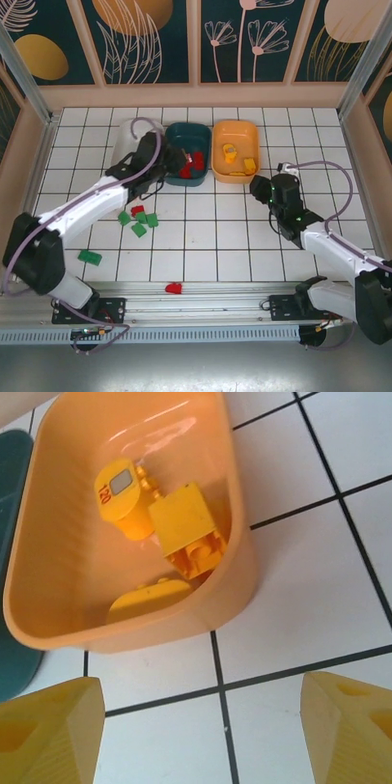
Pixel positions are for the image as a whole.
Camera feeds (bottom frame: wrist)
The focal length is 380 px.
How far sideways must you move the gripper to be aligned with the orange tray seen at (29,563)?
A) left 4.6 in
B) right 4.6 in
A)

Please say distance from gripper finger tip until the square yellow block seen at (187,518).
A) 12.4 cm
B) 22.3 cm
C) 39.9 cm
A)

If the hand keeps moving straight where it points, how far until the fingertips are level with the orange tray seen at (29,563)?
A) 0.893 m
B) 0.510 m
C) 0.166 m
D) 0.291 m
C)

